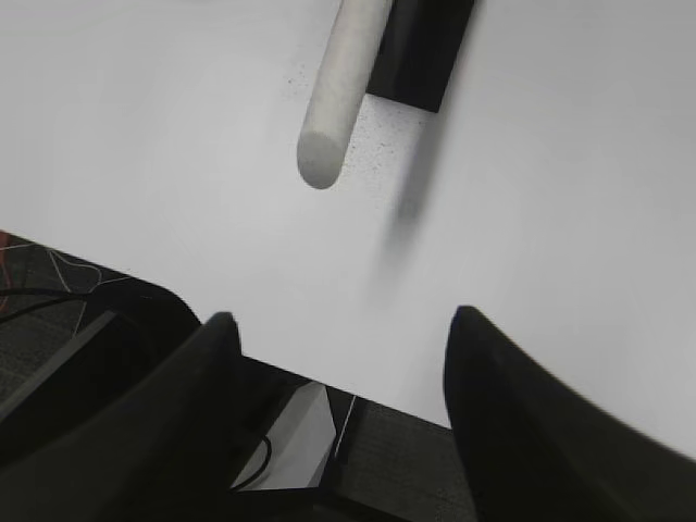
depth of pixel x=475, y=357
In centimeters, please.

about 9.7 cm

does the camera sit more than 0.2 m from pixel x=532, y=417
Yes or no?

no

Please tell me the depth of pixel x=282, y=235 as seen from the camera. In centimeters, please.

about 34.6 cm

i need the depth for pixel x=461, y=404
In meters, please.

about 0.108 m

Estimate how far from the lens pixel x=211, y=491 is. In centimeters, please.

about 9.9 cm

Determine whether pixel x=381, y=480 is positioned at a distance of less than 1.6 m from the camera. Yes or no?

yes

